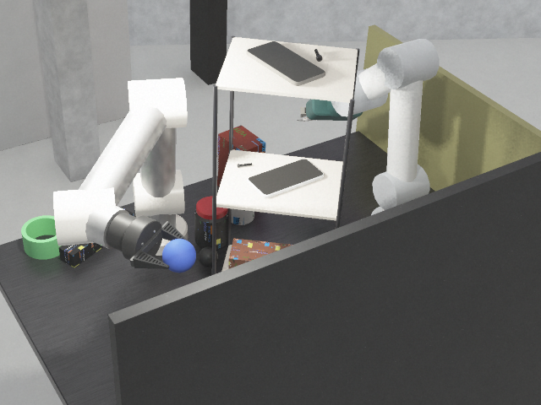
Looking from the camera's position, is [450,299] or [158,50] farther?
[158,50]

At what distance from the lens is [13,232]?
3.226m

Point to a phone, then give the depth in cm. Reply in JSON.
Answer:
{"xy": [285, 178], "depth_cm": 170.5}

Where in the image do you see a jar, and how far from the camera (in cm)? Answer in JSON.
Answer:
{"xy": [205, 224], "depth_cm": 188.7}

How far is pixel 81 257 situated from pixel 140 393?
2.428 feet

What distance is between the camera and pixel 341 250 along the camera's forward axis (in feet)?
4.134

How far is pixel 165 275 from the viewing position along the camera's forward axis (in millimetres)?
1864

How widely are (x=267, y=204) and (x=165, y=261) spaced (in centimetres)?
28.9

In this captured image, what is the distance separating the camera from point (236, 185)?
169.4 cm

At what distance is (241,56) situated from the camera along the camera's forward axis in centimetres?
157.9

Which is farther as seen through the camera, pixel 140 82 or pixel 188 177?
pixel 188 177

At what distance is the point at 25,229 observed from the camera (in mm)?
1892

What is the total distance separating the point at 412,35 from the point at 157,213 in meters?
3.096

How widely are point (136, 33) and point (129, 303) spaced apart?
113.11 inches

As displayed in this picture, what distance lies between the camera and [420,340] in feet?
5.025

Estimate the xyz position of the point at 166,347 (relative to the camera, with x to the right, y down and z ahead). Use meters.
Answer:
(-0.140, 0.195, 1.164)

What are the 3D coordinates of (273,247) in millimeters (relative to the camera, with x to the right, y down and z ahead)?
(6, 96, 1834)

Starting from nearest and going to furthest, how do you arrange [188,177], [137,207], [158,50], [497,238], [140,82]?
[497,238] → [140,82] → [137,207] → [188,177] → [158,50]

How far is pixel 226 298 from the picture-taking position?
1177 millimetres
